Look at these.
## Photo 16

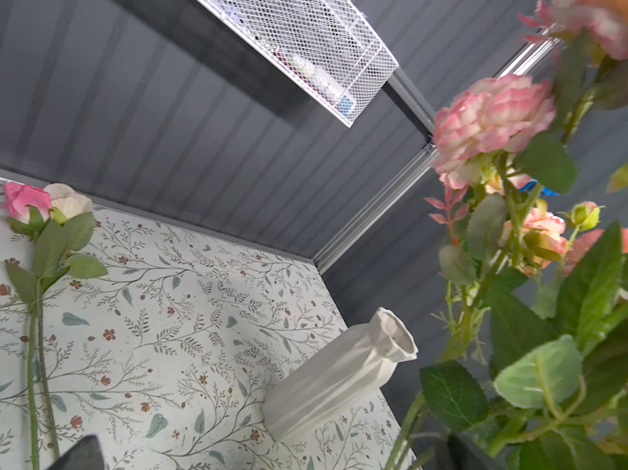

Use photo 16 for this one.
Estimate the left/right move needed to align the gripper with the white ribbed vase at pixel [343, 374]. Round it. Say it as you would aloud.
right by ten centimetres
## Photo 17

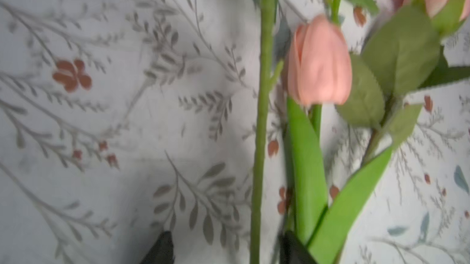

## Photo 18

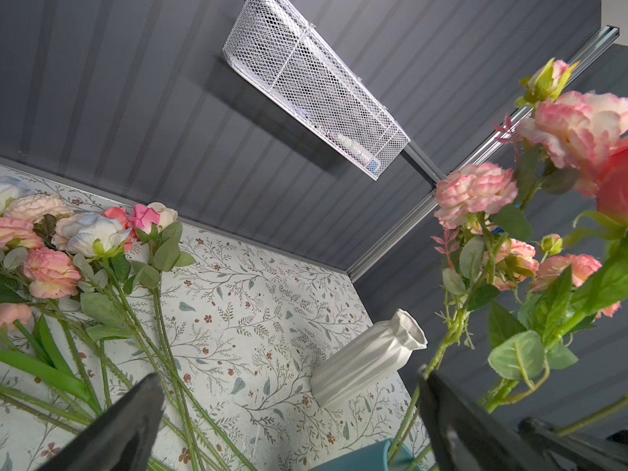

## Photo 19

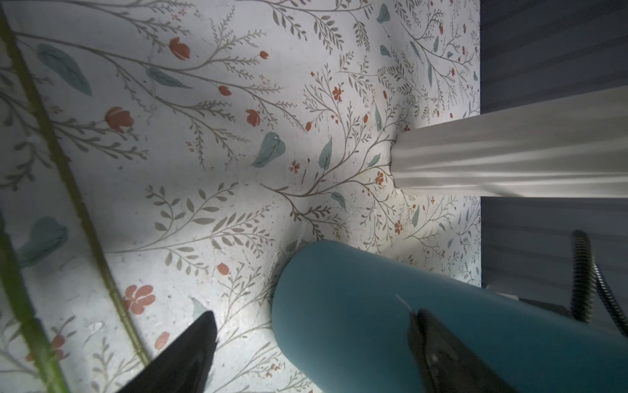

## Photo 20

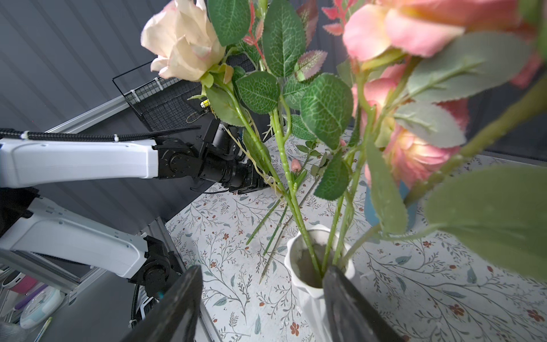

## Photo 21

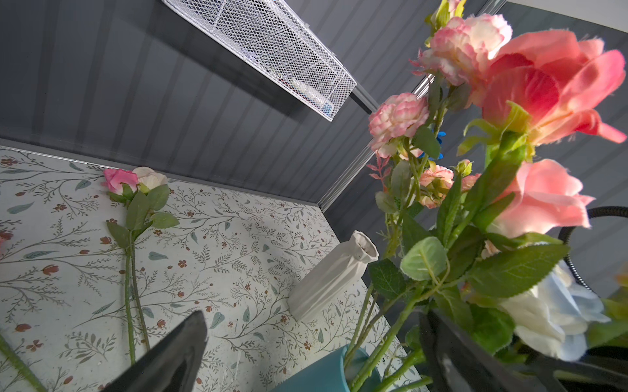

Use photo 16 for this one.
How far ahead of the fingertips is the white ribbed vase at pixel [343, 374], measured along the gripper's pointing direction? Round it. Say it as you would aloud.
twenty-seven centimetres
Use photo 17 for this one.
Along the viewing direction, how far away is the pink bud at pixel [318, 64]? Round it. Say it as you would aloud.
ten centimetres
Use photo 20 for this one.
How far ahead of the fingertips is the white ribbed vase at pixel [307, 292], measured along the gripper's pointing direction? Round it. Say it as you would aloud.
five centimetres
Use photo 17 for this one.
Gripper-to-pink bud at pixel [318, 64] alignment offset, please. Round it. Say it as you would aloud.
right by five centimetres and up by seven centimetres
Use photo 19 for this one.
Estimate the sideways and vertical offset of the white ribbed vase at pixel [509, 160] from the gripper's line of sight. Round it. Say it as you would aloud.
right by seventeen centimetres and up by three centimetres
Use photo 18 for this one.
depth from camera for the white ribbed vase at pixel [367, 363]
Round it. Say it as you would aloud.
forty-seven centimetres
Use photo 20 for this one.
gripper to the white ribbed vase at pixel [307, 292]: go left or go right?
right
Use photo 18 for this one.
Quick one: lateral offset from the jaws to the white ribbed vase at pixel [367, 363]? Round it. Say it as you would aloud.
right by fourteen centimetres
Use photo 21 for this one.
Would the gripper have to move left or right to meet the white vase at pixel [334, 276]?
right
